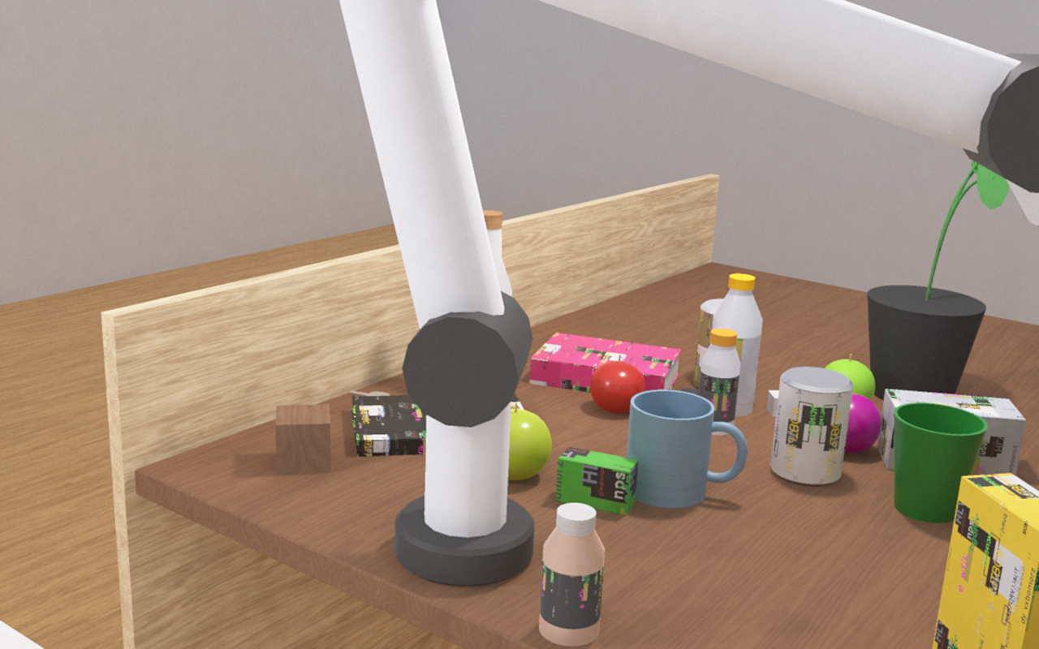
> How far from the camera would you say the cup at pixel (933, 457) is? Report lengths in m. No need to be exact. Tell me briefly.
Maybe 1.1 m.
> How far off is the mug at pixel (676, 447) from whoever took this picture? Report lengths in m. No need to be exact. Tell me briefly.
Around 1.1 m.
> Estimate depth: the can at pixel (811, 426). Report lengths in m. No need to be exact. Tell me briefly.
1.2 m.
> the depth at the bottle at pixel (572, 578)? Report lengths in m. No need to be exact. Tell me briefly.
Estimated at 0.9 m.
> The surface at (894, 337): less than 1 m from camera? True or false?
False
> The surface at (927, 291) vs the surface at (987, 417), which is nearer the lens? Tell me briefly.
I'd say the surface at (987, 417).
